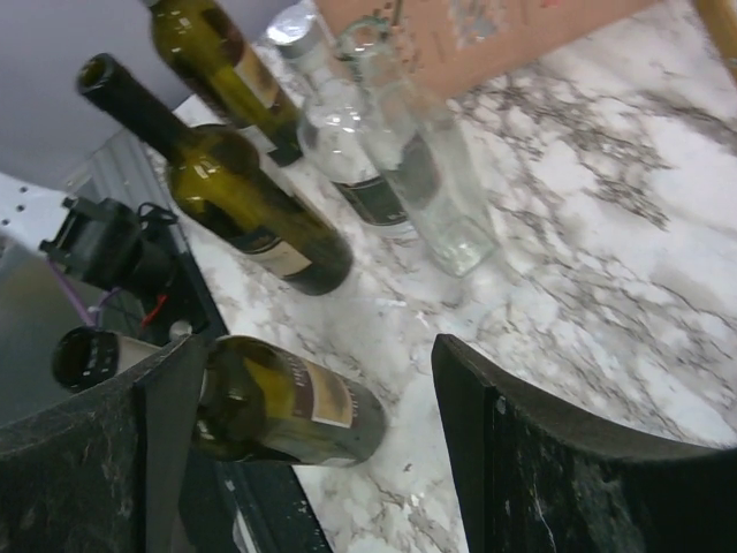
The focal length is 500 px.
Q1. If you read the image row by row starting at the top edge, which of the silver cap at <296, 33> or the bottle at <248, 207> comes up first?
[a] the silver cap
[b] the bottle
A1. a

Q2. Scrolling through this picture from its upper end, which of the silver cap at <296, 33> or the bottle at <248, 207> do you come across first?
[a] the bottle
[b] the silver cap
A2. b

